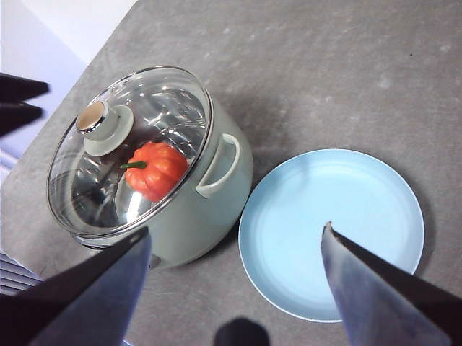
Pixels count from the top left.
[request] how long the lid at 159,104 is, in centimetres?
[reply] 23.5 cm
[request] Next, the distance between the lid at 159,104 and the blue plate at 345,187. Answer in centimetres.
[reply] 27.9 cm
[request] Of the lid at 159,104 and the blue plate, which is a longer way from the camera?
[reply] The lid
